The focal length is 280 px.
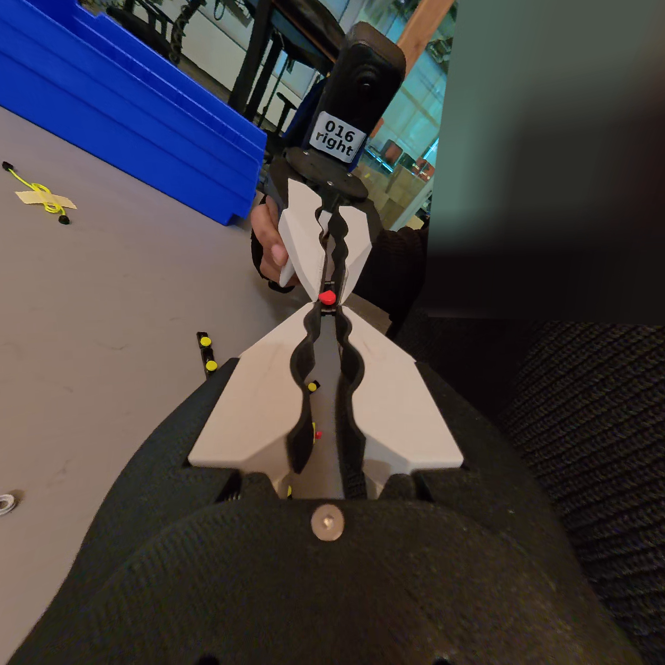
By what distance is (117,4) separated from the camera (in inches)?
123.12

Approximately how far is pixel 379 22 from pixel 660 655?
634.1 centimetres

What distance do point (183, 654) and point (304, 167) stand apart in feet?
0.789

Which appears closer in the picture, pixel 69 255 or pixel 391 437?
pixel 391 437

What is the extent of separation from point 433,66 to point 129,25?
171.55 inches

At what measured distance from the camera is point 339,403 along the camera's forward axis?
0.283m

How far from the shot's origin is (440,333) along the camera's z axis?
26.8 cm

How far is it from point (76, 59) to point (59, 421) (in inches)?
13.47

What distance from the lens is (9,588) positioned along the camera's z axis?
10.6cm

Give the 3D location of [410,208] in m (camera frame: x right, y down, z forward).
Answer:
(1.044, -1.666, 3.744)

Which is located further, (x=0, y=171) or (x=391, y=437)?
(x=0, y=171)

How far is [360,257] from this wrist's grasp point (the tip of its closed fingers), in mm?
47

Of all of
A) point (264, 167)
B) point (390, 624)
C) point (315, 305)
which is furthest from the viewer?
point (264, 167)

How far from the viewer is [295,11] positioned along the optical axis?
3.690 ft

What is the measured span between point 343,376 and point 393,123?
5.999 meters

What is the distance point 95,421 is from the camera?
0.157 m

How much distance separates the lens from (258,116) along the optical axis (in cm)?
352.0

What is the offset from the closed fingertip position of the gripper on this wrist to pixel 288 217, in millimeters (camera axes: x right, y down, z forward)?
(-27, -56, 18)

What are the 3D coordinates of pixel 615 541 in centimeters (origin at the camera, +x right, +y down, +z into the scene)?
(11.7, 8.6, 11.5)

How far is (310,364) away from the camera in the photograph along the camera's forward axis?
0.346 ft

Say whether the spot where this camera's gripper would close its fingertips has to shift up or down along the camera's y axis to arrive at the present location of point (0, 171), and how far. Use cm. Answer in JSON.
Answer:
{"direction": "up", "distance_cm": 12.0}

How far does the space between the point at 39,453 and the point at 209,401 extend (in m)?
0.128

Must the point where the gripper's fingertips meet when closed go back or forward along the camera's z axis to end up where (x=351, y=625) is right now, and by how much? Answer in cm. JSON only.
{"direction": "back", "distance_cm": 11.3}

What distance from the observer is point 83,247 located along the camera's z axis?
231mm

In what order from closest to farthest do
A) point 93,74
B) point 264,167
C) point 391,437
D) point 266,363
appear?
point 391,437 → point 266,363 → point 93,74 → point 264,167

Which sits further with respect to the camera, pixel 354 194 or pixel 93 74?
pixel 93 74

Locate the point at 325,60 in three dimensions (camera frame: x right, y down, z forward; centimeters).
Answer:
(-3.1, -123.4, 126.6)
